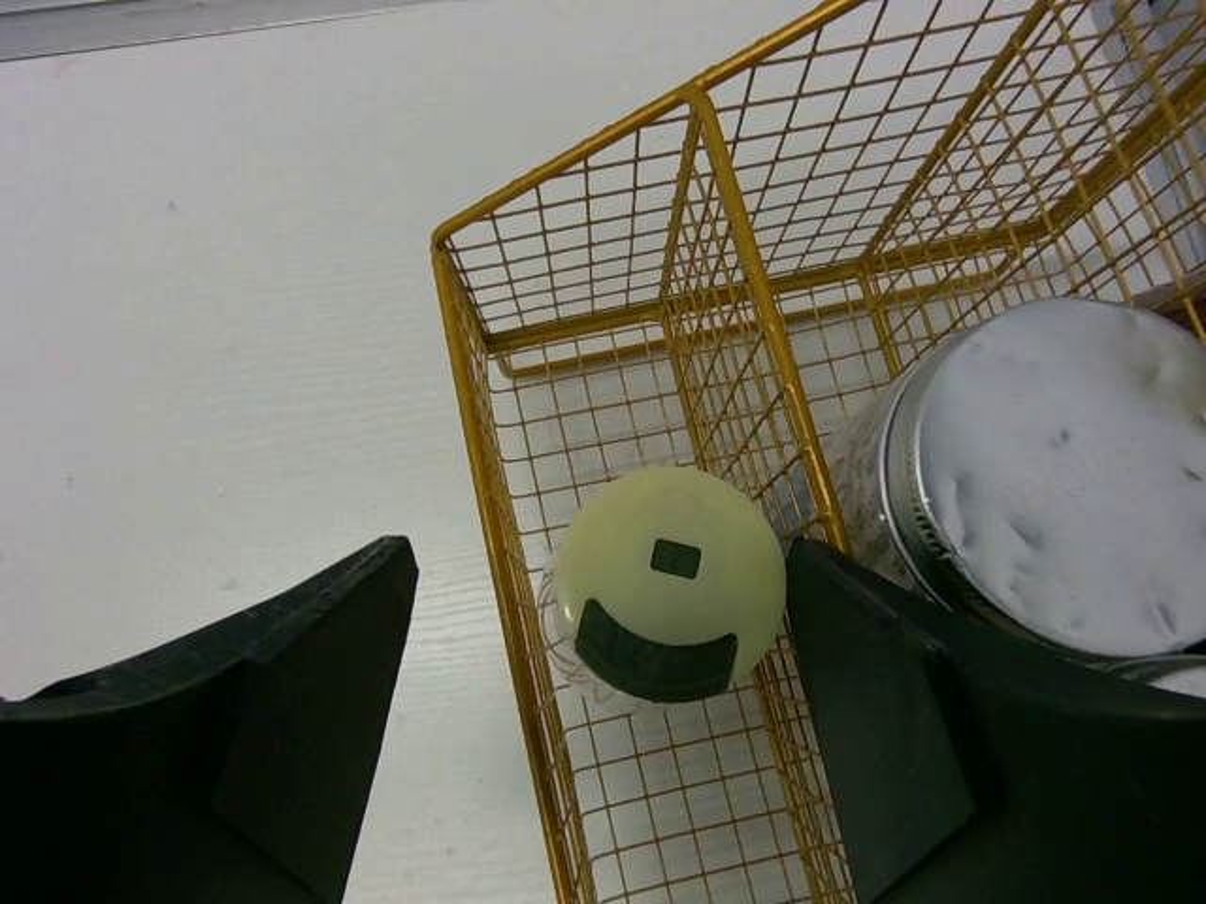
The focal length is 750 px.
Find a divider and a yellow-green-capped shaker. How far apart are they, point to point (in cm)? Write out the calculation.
Divider: at (754, 285), depth ≈ 15.2 cm
Yellow-green-capped shaker: at (669, 573), depth ≈ 14.7 cm
Offset in the image plane ≈ 6.1 cm
Depth offset = 15.2 - 14.7 = 0.5 cm
Straight-line distance = √(offset in the image plane² + depth offset²) = √(6.1² + 0.5²) = 6.1 cm
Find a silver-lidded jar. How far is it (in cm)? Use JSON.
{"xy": [1065, 462], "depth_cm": 11.2}
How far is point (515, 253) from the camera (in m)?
0.324
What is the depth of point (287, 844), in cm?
9.4
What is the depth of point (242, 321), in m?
0.321
